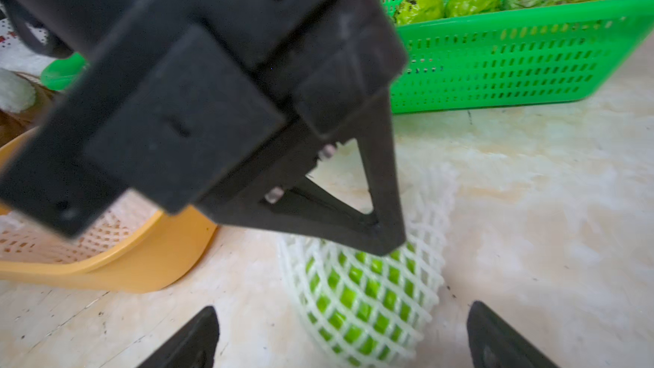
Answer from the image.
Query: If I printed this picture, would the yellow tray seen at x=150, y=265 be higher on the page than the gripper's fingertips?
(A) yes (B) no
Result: (A)
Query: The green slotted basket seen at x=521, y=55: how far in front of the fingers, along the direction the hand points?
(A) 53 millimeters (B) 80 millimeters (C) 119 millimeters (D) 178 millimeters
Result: (D)
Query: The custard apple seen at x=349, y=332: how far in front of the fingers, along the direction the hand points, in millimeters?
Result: 14 millimeters
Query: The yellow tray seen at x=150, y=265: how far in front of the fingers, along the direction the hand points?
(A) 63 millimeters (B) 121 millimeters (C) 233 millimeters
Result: (A)
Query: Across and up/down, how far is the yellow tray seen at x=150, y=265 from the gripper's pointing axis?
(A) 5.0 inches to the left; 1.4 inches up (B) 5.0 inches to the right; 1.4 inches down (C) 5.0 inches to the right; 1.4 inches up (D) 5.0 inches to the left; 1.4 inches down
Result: (D)
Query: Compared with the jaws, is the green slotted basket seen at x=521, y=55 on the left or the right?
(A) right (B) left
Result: (A)
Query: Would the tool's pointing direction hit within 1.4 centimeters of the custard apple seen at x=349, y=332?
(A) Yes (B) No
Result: (B)
